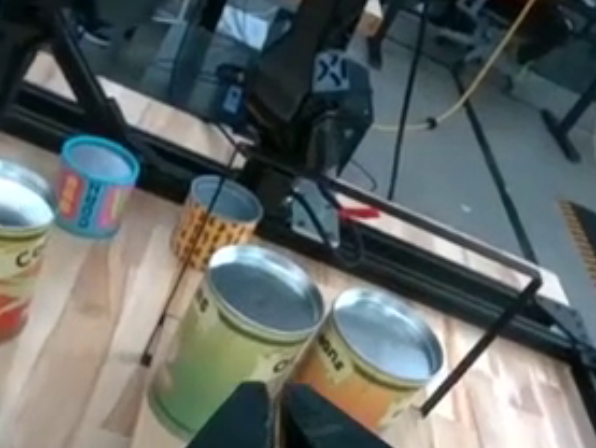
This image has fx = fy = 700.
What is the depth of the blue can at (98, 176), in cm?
57.7
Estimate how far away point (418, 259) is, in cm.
71.8
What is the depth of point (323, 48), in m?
0.567
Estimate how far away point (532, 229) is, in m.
3.121
